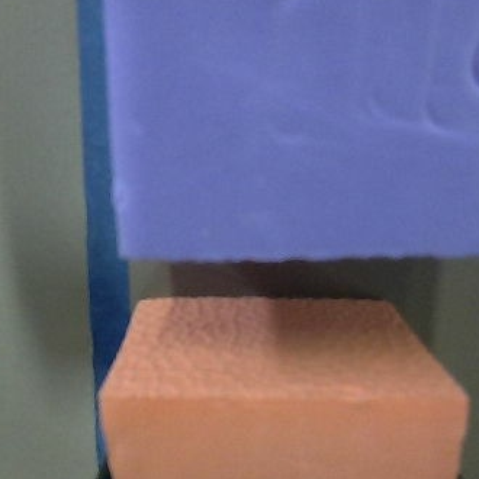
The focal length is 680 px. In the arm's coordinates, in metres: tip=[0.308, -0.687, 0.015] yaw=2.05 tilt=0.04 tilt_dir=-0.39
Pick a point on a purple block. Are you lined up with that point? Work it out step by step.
Purple block: pixel (322, 97)
Spot straight below the gripper: (269, 448)
Offset right in the image: about 0.007 m
Offset up in the image: about 0.078 m
Image right, in the arm's axes = (cos(yaw), sin(yaw)) = (cos(2.05), sin(2.05)) = (-0.461, 0.887)
Image up, in the arm's axes = (-sin(yaw), cos(yaw)) = (-0.887, -0.461)
Move = offset right * image right + offset up * image up = 0.007 * (-0.461, 0.887) + 0.078 * (-0.887, -0.461) = (-0.072, -0.030) m
Target = tip + move = (0.308, -0.687) + (-0.072, -0.030) = (0.236, -0.717) m
Length of the move = sqrt((-0.072)^2 + (-0.030)^2) = 0.078 m
Lined up (within 0.02 m)? 0.078 >= 0.02, so no
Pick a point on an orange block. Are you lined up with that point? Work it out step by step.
Orange block: pixel (285, 434)
Spot straight below the gripper: (269, 448)
Offset right in the image: about 0.002 m
Offset up in the image: about 0.027 m
Image right, in the arm's axes = (cos(yaw), sin(yaw)) = (cos(2.05), sin(2.05)) = (-0.461, 0.887)
Image up, in the arm's axes = (-sin(yaw), cos(yaw)) = (-0.887, -0.461)
Move = offset right * image right + offset up * image up = 0.002 * (-0.461, 0.887) + 0.027 * (-0.887, -0.461) = (-0.025, -0.011) m
Target = tip + move = (0.308, -0.687) + (-0.025, -0.011) = (0.283, -0.698) m
Length of the move = sqrt((-0.025)^2 + (-0.011)^2) = 0.027 m
Lined up (within 0.02 m)? 0.027 >= 0.02, so no
